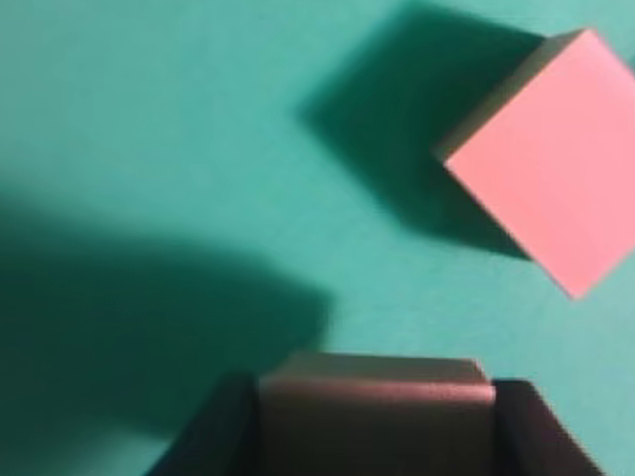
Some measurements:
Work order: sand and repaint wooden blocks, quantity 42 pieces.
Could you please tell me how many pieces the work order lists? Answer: The work order lists 42 pieces.
Ranking point (493, 101) and point (500, 445) by distance from the camera, which comes out farther? Answer: point (493, 101)
Could you estimate how far point (362, 203) is from the camera, in centimeters? Answer: 16.4
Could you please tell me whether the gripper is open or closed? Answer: The gripper looks closed on a dark, reddish block.
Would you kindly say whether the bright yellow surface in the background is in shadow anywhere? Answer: The surface is actually green rather than yellow, and it does have dark shadows on it.
depth from camera for point (83, 418)
In centimeters, please. Answer: 17.3
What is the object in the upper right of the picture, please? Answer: It is a cube-shaped block with a pink face.
